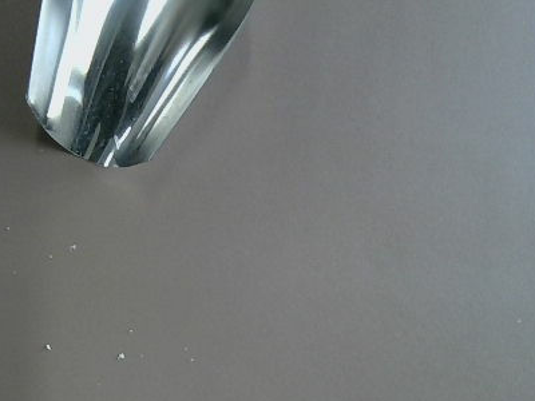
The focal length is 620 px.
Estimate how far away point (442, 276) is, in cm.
34.3
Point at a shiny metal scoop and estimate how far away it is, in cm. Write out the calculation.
Location: (141, 20)
Opposite edges: (38, 33), (217, 62)
Apparent size = √((217 - 38)² + (62 - 33)²) = 181 px
Physical size ≈ 9.0 cm
Distance from the camera = focal length · physical size / apparent size = 620 · 9.0 / 181 = 30.8 cm
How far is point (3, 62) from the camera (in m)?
0.32
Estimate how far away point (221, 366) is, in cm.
33.9
